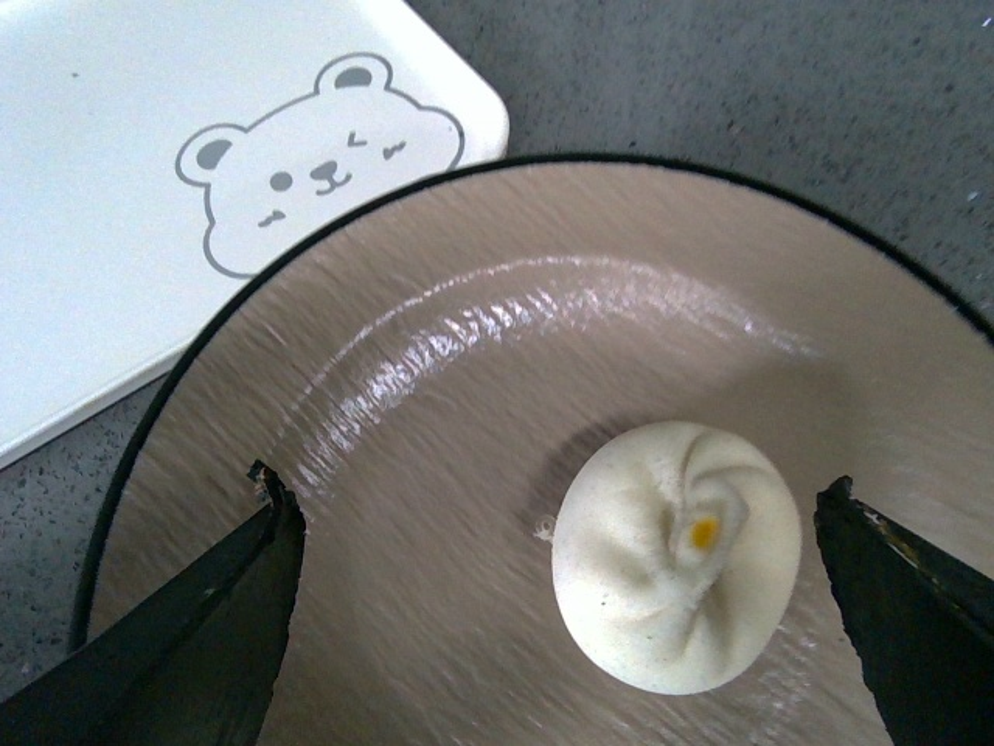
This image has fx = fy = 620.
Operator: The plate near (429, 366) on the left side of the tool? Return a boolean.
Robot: True
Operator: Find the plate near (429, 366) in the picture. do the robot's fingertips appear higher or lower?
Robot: The robot's fingertips are lower in the picture.
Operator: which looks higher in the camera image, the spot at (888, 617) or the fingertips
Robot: The fingertips are higher in the camera image.
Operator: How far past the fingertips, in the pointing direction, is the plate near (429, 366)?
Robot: 0.08 meters from the fingertips.
